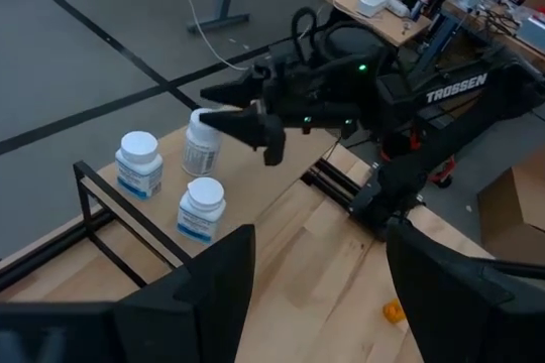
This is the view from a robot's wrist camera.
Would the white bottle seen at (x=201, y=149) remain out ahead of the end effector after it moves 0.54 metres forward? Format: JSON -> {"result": false}
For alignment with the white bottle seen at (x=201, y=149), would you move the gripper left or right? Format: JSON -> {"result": "left"}
